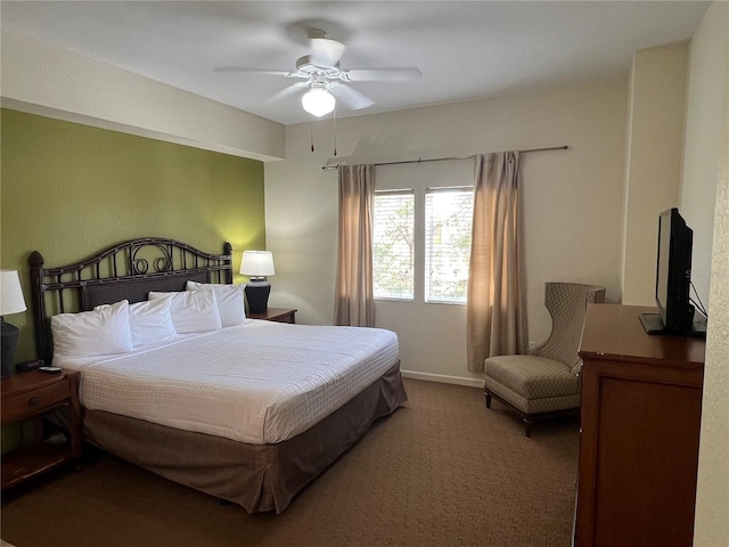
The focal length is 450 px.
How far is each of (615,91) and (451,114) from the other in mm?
1388

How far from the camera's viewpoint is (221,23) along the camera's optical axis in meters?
2.62

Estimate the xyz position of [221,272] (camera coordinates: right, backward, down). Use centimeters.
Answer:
(-152, -479, -1)

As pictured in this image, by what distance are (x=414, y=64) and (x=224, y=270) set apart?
2.83 m

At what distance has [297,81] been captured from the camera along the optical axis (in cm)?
369

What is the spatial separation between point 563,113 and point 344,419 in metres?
3.17

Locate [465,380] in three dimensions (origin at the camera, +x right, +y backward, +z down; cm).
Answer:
(101, -451, 107)

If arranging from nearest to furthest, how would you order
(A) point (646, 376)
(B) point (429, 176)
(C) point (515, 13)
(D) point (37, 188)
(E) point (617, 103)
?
(A) point (646, 376)
(C) point (515, 13)
(D) point (37, 188)
(E) point (617, 103)
(B) point (429, 176)

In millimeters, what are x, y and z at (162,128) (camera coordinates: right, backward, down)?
(-1677, -3734, -1205)

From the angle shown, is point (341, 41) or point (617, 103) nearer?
point (341, 41)

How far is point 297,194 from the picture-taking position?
5.21m

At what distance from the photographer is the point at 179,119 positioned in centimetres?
387

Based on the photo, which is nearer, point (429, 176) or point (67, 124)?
point (67, 124)

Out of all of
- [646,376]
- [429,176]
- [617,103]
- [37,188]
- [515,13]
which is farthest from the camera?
[429,176]

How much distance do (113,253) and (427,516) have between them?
9.97 ft

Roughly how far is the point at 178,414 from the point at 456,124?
11.4ft

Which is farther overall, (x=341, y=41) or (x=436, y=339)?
(x=436, y=339)

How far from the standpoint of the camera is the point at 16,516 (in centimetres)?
247

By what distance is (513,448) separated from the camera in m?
3.22

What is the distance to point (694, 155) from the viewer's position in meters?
2.67

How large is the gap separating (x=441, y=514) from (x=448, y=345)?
7.25 feet

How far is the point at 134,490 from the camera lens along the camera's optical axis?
2711 millimetres

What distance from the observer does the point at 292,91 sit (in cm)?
386
